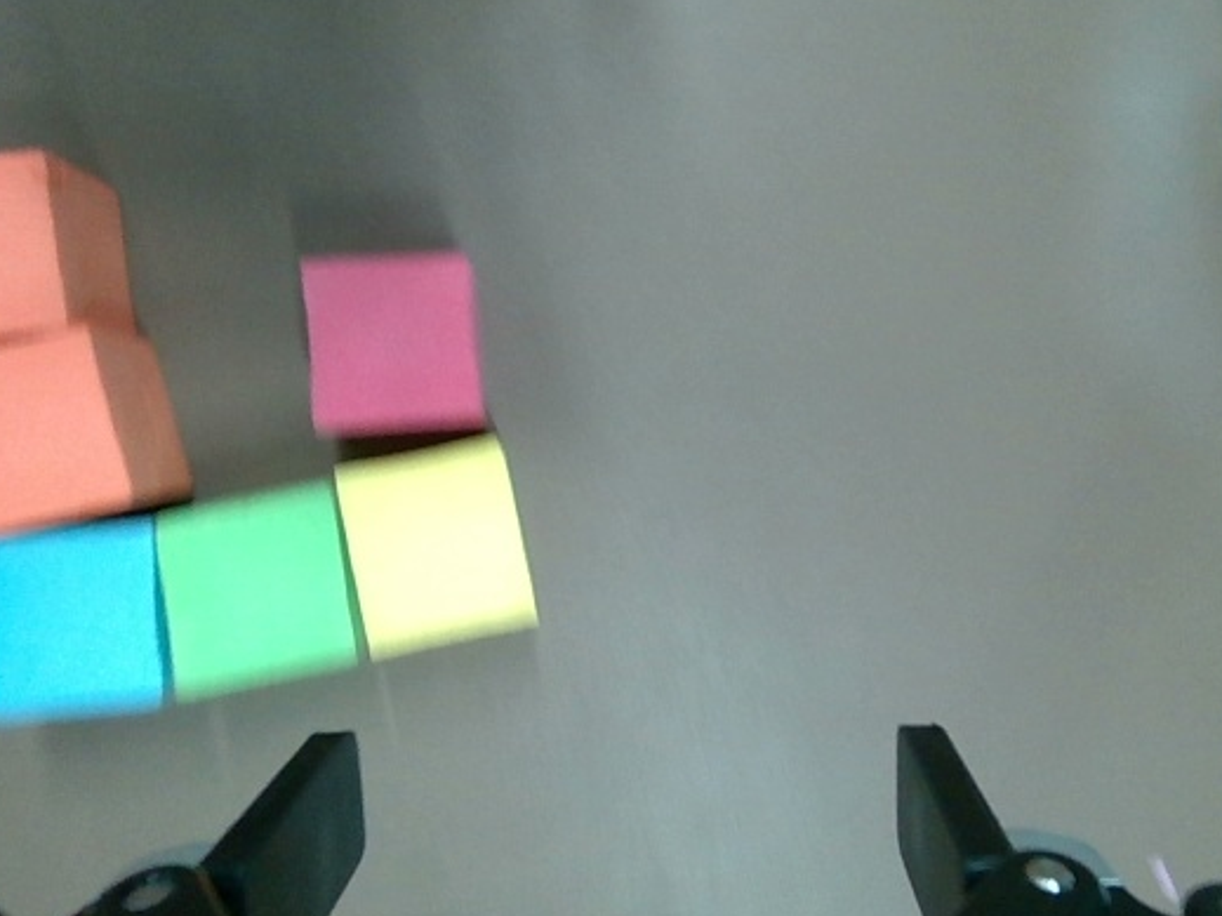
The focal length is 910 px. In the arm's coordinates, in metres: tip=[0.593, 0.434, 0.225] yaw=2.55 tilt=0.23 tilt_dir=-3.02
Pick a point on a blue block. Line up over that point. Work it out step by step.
Blue block: pixel (64, 615)
Spot straight below the gripper: (567, 565)
Gap right in the image ≈ -0.170 m
Gap up in the image ≈ -0.003 m
Image right, in the arm's axes = (cos(yaw), sin(yaw)) = (cos(2.55), sin(2.55)) = (-0.830, 0.558)
Image up, in the arm's axes = (-sin(yaw), cos(yaw)) = (-0.558, -0.830)
Move = gap right × image right + gap up × image up = -0.170 × (-0.830, 0.558) + (-0.003) × (-0.558, -0.830) = (0.143, -0.092) m
New position = tip + move = (0.593, 0.434) + (0.143, -0.092) = (0.736, 0.342) m
Length of the move = √(0.143² + (-0.092)²) = 0.170 m
Already lined up (within 0.02 m)? 0.170 ≥ 0.02, so no
